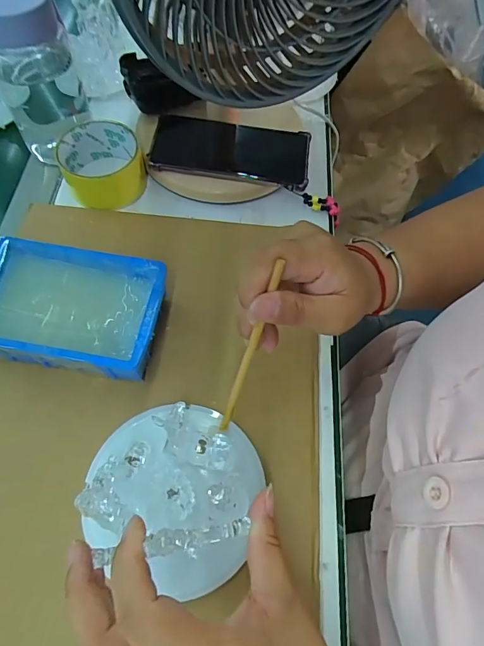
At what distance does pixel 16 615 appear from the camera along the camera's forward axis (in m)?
0.304

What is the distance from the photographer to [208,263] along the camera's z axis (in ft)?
1.490

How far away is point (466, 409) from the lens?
0.199 meters

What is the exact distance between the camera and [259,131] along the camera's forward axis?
44.8 centimetres

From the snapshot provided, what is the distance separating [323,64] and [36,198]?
0.328 meters

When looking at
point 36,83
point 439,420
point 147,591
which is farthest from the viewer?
point 36,83

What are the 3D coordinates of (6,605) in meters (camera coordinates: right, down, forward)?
(-0.179, 0.215, 0.309)

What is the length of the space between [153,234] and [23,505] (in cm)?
28.6

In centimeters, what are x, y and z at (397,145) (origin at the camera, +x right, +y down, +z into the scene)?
(35.2, -40.0, 91.9)

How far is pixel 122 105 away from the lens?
1.639 feet

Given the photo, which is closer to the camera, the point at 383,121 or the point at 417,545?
the point at 417,545

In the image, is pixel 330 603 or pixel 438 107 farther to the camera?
pixel 438 107

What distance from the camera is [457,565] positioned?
179 mm

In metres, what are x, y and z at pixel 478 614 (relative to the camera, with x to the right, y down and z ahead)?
(0.095, 0.118, 0.164)

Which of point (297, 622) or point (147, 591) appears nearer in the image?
point (147, 591)

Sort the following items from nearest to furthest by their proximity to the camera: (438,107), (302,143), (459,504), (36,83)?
(459,504)
(36,83)
(302,143)
(438,107)

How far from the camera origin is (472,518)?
0.181 meters

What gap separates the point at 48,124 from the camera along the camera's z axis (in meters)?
0.414

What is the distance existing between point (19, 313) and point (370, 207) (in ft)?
2.822

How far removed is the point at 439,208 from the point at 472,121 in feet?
2.309

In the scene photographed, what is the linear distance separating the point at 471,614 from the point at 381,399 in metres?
0.232

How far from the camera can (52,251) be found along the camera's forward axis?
13.29 inches

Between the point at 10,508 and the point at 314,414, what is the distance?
0.279 m
